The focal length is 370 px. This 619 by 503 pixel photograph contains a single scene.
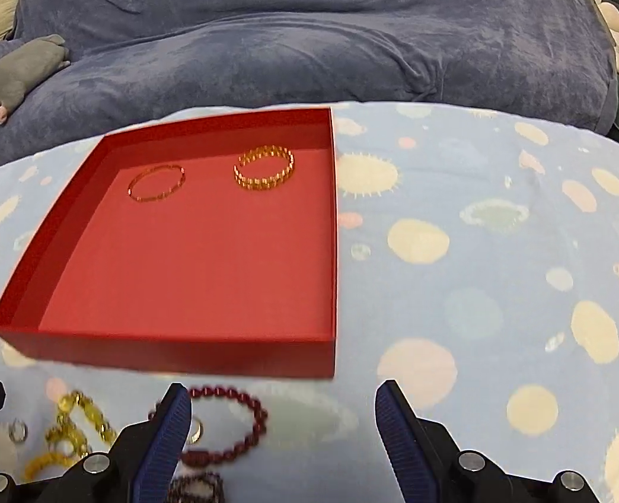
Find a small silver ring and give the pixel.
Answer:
(19,430)

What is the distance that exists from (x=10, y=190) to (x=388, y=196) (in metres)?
0.51

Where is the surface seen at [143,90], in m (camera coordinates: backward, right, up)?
(-0.782, -0.395, 0.411)

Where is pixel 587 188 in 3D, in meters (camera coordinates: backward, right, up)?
(-0.320, 0.310, 0.082)

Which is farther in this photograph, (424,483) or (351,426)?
(351,426)

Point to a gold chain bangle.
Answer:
[265, 169]

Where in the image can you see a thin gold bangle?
(157, 182)

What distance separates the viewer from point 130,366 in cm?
20.3

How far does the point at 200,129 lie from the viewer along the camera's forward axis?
0.34 m

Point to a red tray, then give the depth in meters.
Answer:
[175,355], 0.185 meters

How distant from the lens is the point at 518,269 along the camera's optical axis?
24.9 cm

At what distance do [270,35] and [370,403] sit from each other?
0.90m

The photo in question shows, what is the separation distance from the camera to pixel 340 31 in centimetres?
79.9

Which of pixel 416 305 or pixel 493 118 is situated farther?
pixel 493 118

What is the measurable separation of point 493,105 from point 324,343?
0.88 metres

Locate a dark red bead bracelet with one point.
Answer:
(228,426)

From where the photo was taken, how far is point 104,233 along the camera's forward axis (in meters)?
0.30

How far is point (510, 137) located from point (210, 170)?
340mm

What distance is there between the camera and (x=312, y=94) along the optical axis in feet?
2.64

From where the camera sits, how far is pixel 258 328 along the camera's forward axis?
22.8 cm

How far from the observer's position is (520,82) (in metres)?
0.75

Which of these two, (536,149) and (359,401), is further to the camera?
(536,149)
